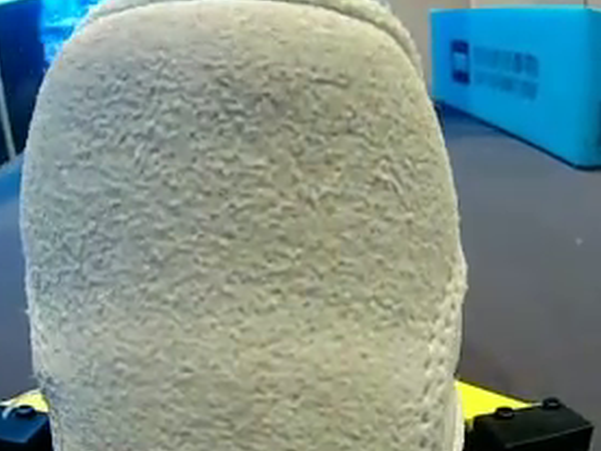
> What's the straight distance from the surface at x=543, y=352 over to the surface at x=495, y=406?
94 millimetres
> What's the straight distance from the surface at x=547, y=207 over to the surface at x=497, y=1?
1718 millimetres
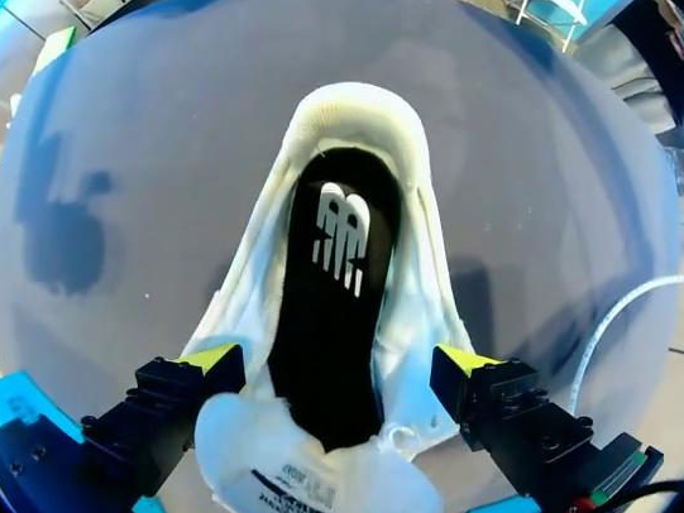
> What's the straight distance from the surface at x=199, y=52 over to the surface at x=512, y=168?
325 millimetres
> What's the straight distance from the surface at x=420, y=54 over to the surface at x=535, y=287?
238 millimetres
